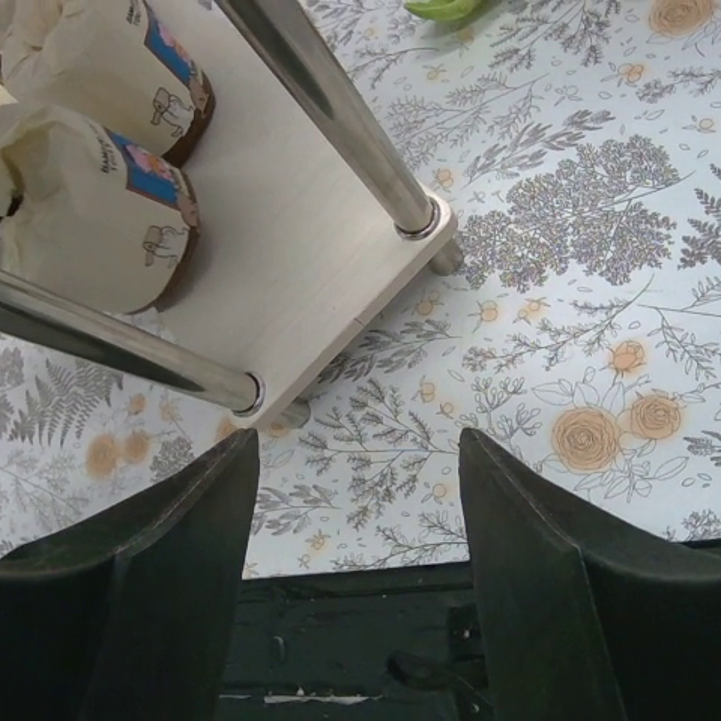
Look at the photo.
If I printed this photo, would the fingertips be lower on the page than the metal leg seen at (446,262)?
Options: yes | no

yes

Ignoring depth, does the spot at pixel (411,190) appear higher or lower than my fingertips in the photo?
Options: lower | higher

higher

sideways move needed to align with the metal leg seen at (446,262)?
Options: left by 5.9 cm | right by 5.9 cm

right by 5.9 cm

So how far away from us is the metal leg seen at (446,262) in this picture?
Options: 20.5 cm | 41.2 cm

41.2 cm

